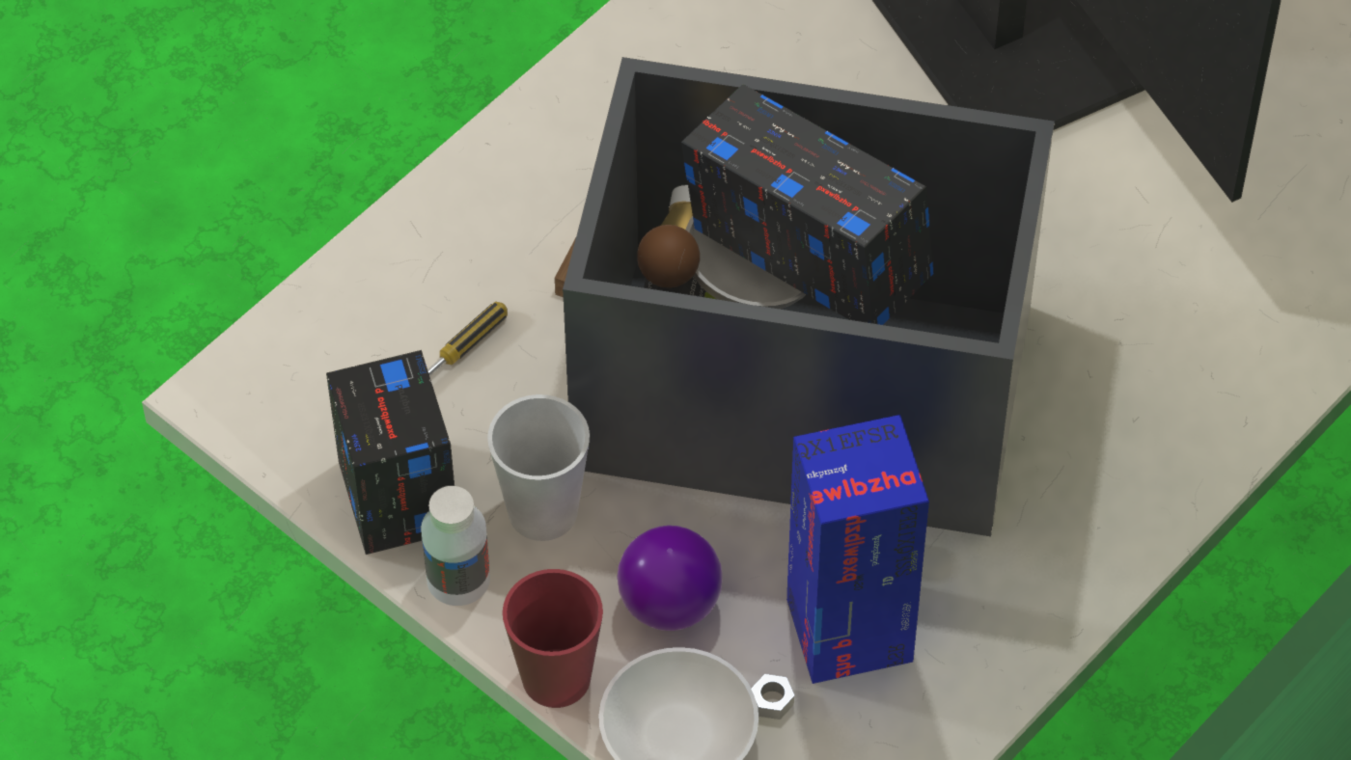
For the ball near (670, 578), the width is 0.2 feet.
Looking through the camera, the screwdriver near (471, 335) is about 9.0 feet away.
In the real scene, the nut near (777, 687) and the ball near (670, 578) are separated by 0.4 feet, point to point.
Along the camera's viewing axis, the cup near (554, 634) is 8.6 feet out.
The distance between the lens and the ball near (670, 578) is 8.5 feet.
